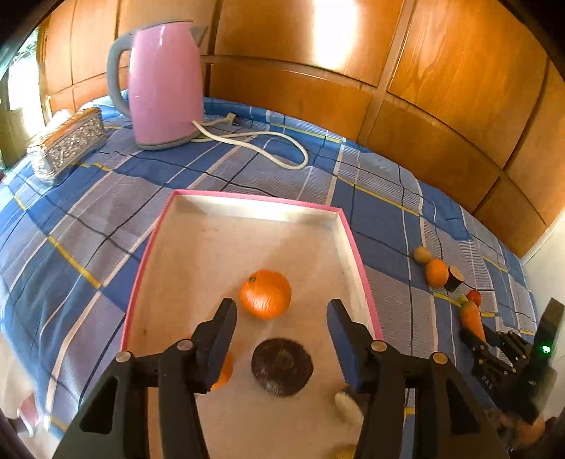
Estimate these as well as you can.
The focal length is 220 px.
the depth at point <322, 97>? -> 36.9cm
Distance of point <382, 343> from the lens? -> 7.5cm
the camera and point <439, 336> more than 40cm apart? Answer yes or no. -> No
